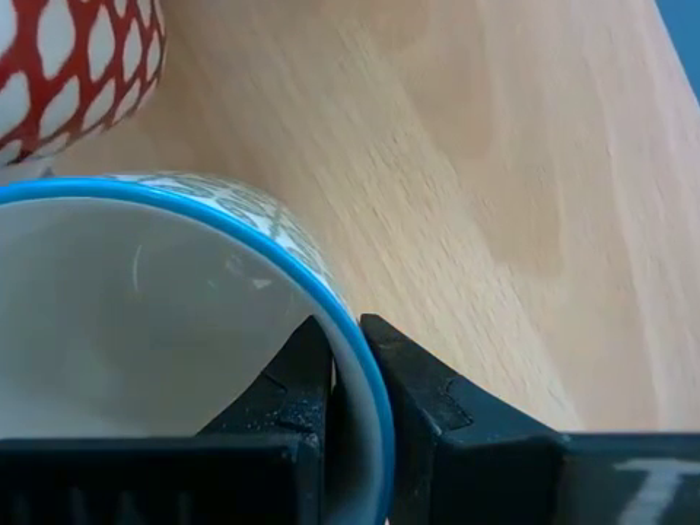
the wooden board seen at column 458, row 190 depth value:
17.7 cm.
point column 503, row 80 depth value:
16.5 cm.
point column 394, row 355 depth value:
8.5 cm.
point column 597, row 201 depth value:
17.4 cm.
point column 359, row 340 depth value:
7.9 cm.
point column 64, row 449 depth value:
3.3 cm.
